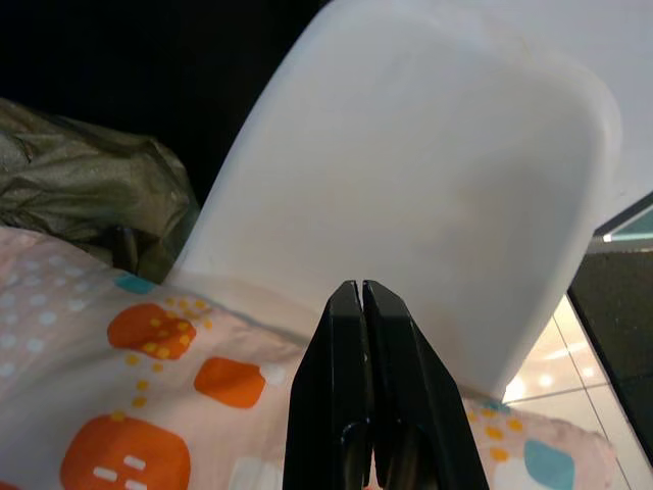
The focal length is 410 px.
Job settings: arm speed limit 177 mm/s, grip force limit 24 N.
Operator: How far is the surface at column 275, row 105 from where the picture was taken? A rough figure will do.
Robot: 33 cm
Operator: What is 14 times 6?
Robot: 84
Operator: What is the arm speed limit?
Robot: The arm speed limit is 177 mm/s.
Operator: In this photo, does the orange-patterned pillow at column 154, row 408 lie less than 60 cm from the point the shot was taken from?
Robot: yes
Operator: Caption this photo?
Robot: A black gripper hovers over a patterned fabric cushion in front of a smooth white panel like a chair back.
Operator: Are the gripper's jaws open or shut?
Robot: Shut, or nearly so
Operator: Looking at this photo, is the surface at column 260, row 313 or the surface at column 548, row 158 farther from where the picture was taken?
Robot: the surface at column 260, row 313
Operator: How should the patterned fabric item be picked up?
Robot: Pinch a loose edge or corner of the fabric gently and lift it slowly so it doesn't slip.
